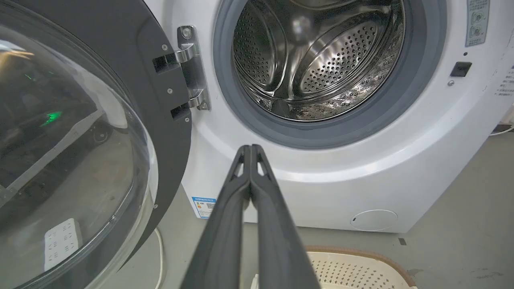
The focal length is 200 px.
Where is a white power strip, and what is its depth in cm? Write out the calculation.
Position in the image: (63, 238)
Edge pixels: (50, 229), (67, 257)
Size in pixels = √((67 − 50)² + (257 − 229)²) = 33 px
True size ≈ 4.3 cm
Distance from the camera = focal length × true size ÷ size in pixels = 200 × 4.3 ÷ 33 = 26.1 cm
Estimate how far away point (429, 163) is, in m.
0.364
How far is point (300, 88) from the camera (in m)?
0.730
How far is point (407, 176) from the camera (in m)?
0.392
